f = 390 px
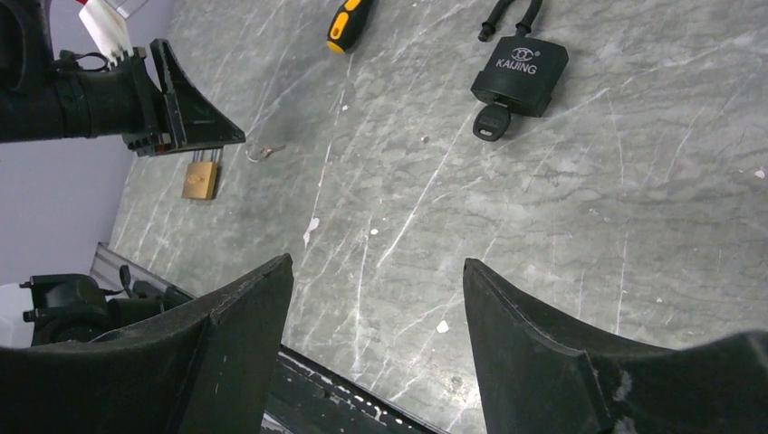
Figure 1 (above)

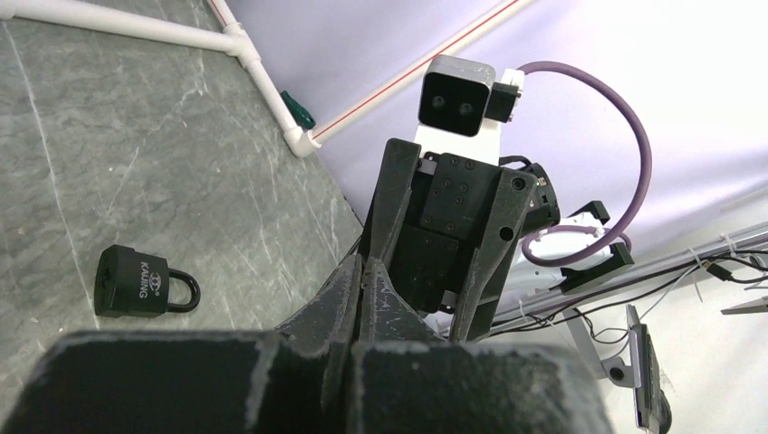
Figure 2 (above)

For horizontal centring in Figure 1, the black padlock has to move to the left.
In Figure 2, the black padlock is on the left.
